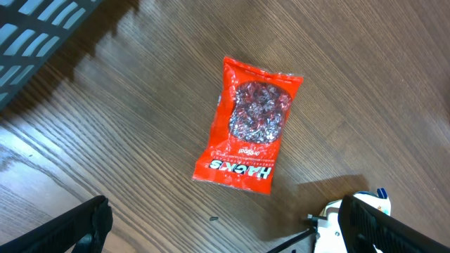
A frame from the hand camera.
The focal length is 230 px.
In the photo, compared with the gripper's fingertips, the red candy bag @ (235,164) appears higher.
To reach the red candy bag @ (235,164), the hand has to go right.
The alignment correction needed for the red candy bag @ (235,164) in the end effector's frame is 0.5 in to the right and 4.1 in down.
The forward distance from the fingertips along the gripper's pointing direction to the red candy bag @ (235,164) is 6.9 in.
